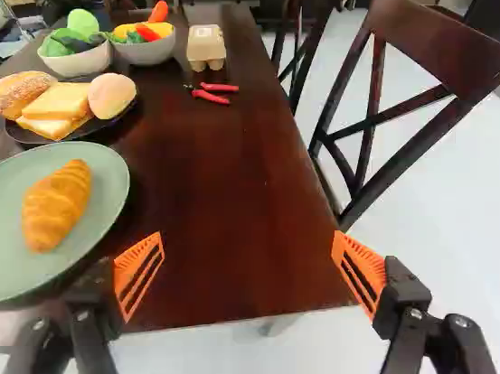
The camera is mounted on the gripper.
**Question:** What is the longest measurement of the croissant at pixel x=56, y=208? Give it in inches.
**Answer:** Approx. 4.7 in

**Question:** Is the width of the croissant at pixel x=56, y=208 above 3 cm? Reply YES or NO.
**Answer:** YES

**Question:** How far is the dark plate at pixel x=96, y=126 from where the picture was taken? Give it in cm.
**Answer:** Approx. 39.0 cm

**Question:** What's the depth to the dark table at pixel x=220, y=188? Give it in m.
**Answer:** Approx. 0.318 m

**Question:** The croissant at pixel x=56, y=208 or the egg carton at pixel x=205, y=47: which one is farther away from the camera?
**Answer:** The egg carton

